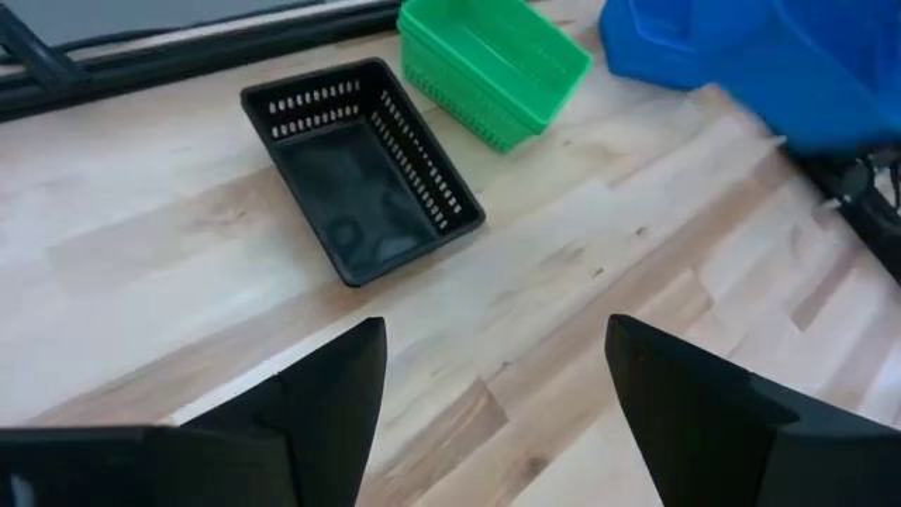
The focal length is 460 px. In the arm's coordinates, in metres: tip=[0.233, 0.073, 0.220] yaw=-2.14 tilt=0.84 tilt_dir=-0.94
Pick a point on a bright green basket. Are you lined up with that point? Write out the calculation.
Bright green basket: at (496, 64)
Going straight down, the gripper lands at: (344, 417)
Gap right in the picture ≈ 0.118 m
Gap up in the picture ≈ 0.348 m
Picture right, in the arm's axes = (cos(yaw), sin(yaw)) = (cos(-2.14), sin(-2.14)) = (-0.539, -0.842)
Picture up, in the arm's axes = (-sin(yaw), cos(yaw)) = (0.842, -0.539)
Move = gap right × picture right + gap up × picture up = 0.118 × (-0.539, -0.842) + 0.348 × (0.842, -0.539) = (0.229, -0.287) m
New position = tip + move = (0.233, 0.073) + (0.229, -0.287) = (0.462, -0.214) m
Distance to move = √(0.229² + (-0.287)²) = 0.367 m
Lined up (within 0.02 m)? 0.367 ≥ 0.02, so no
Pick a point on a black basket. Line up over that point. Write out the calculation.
Black basket: at (380, 190)
Going straight down, the gripper lands at: (344, 417)
Gap right in the picture ≈ 0.011 m
Gap up in the picture ≈ 0.174 m
Picture right, in the arm's axes = (cos(yaw), sin(yaw)) = (cos(-2.14), sin(-2.14)) = (-0.539, -0.842)
Picture up, in the arm's axes = (-sin(yaw), cos(yaw)) = (0.842, -0.539)
Move = gap right × picture right + gap up × picture up = 0.011 × (-0.539, -0.842) + 0.174 × (0.842, -0.539) = (0.141, -0.103) m
New position = tip + move = (0.233, 0.073) + (0.141, -0.103) = (0.374, -0.030) m
Distance to move = √(0.141² + (-0.103)²) = 0.175 m
Already lined up (within 0.02 m)? 0.175 ≥ 0.02, so no
